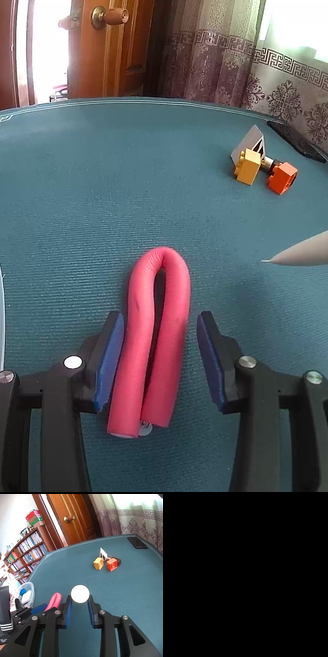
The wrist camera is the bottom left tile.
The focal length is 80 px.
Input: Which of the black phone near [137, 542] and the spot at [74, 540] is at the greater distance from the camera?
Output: spot at [74, 540]
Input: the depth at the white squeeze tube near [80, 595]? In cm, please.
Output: 10.8
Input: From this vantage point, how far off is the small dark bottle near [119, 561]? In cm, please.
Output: 23.9
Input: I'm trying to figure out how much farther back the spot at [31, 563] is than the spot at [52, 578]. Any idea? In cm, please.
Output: 92.8
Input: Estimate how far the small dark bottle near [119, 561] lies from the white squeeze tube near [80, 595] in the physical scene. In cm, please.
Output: 20.2
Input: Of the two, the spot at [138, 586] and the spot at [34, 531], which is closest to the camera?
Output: spot at [138, 586]
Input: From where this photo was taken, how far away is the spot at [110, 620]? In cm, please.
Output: 6.1
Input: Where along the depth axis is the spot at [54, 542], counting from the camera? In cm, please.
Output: 114.6
